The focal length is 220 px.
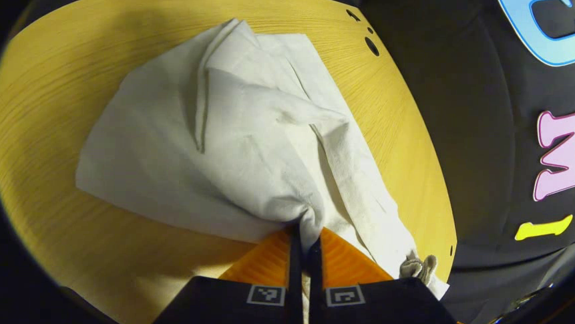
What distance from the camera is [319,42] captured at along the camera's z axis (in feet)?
0.777

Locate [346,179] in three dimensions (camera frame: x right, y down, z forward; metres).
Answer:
(0.054, 0.019, 0.192)

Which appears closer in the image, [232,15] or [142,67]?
[142,67]

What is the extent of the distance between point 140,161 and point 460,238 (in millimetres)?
1083

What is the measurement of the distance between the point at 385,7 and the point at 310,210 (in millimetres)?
597

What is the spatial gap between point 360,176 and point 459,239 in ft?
3.003

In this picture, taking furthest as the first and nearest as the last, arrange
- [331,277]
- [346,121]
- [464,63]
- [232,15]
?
[464,63], [346,121], [232,15], [331,277]

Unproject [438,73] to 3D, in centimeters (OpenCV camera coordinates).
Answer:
(37.9, -24.4, 39.5)

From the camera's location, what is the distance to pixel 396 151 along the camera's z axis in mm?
313

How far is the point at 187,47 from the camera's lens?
0.124m

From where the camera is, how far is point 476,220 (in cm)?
54.2

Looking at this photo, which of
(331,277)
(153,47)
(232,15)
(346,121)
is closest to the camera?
(331,277)

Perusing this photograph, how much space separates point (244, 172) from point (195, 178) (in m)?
0.032

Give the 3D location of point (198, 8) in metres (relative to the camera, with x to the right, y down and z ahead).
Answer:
(-0.083, -0.144, 0.126)

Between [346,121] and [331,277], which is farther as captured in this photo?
[346,121]

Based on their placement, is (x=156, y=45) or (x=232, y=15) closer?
(x=156, y=45)

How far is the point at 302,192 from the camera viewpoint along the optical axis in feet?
0.513

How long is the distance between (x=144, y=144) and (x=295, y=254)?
4.30 inches

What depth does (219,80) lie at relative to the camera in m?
0.132

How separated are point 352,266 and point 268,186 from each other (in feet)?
0.259

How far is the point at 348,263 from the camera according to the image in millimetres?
94

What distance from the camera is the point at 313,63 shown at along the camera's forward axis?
0.216 meters

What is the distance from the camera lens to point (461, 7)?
212 millimetres
